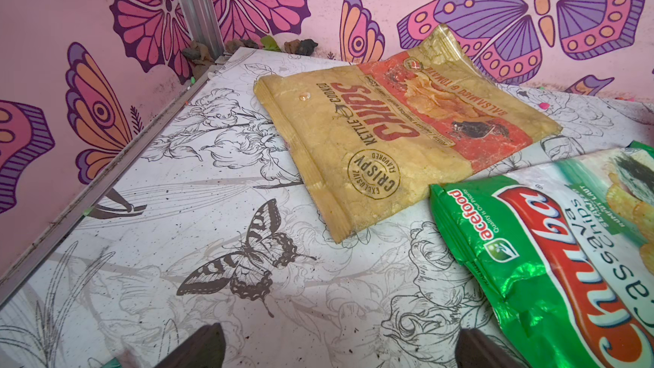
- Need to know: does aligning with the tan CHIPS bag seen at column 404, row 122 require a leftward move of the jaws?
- nope
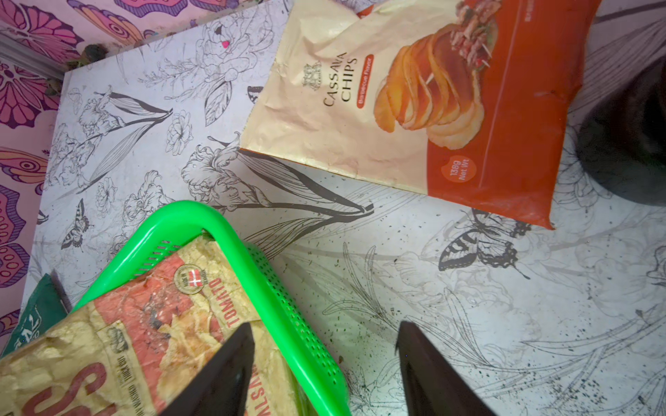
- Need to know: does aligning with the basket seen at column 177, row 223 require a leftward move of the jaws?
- yep
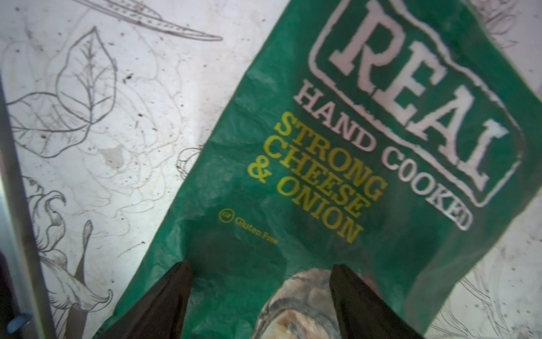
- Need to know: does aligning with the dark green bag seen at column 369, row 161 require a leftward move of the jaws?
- nope
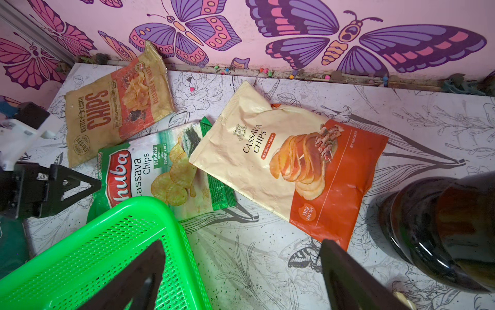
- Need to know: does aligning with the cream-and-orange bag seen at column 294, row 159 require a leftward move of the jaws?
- nope
